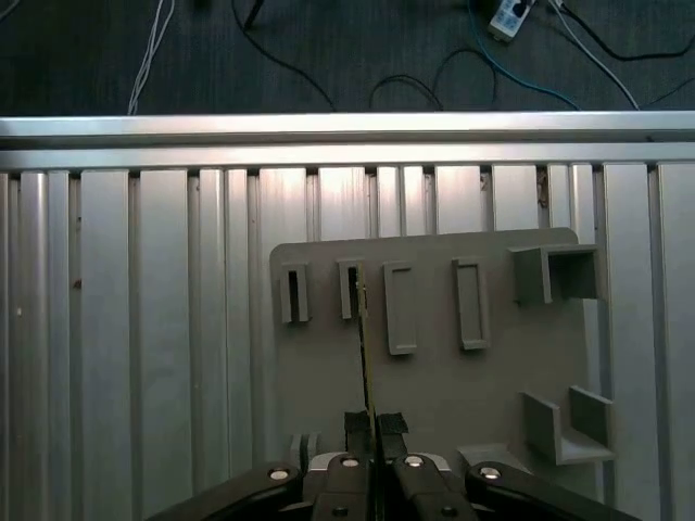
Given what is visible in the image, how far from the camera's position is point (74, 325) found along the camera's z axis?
285mm

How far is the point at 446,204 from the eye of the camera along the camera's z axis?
0.294 metres

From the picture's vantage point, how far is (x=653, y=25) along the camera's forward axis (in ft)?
3.905

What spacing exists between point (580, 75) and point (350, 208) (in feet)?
3.932

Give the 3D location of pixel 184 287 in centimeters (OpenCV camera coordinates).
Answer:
(-10.8, 1.4, 28.7)

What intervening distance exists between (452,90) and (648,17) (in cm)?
60.2

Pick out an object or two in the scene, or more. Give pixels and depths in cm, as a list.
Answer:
- slatted aluminium table (162, 326): 28.6 cm
- fixture plate (479, 381): 28.3 cm

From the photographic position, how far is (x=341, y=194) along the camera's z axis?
0.293 meters

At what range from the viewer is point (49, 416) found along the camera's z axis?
281 mm

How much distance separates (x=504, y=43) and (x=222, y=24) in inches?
30.18

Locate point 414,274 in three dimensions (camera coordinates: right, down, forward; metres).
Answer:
(0.045, 0.005, 0.283)

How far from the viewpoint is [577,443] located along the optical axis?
262mm

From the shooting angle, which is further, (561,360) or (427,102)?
(427,102)

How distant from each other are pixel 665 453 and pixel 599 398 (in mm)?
90

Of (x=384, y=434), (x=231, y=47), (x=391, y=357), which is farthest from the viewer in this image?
(x=231, y=47)

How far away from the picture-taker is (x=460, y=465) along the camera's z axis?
0.917ft

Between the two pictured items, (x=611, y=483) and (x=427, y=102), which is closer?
(x=611, y=483)

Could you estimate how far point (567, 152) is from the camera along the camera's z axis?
29.9 cm
